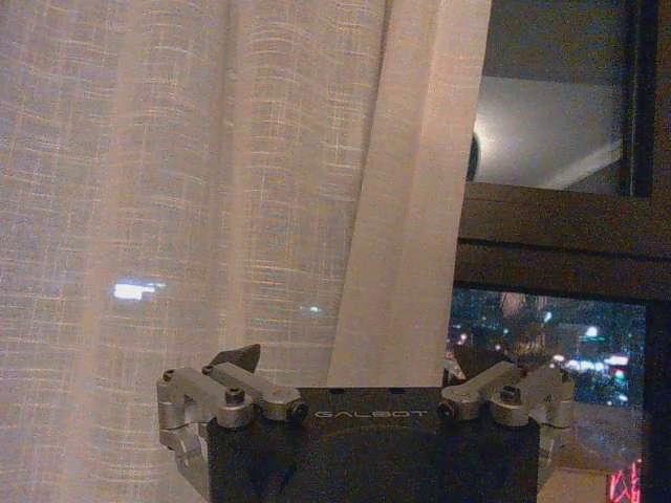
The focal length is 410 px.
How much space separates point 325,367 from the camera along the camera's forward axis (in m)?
0.338

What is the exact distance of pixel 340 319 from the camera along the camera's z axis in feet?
1.087

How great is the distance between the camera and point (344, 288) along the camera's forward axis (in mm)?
339

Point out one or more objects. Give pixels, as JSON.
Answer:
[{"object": "curtain", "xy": [210, 190]}]

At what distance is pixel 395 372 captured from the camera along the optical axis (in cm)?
32.3
